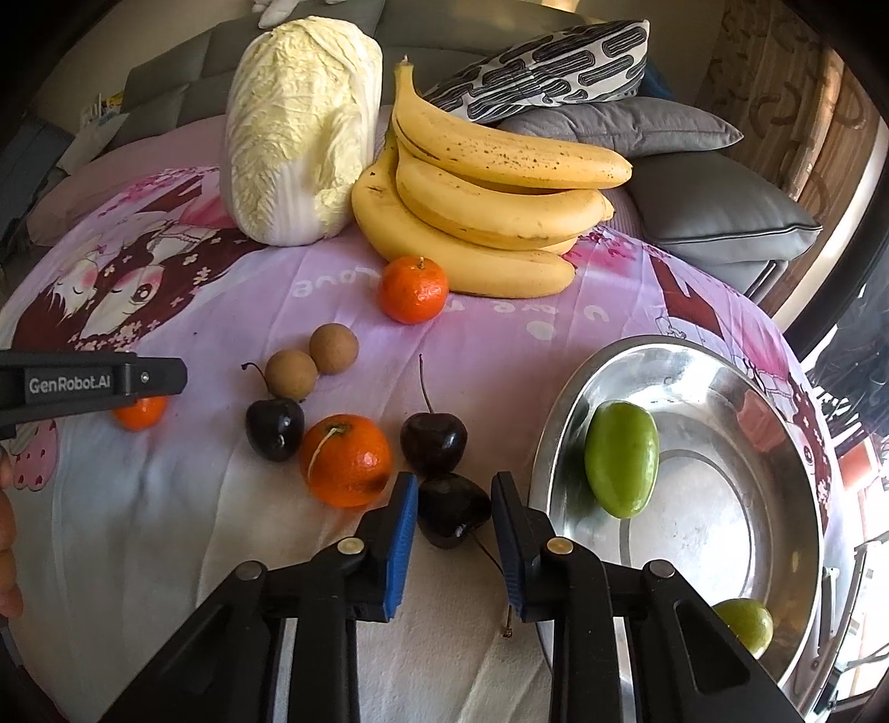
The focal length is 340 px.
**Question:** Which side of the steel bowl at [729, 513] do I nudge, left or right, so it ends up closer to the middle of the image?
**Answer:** right

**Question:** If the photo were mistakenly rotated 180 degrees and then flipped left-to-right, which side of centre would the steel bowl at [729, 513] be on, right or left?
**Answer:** right

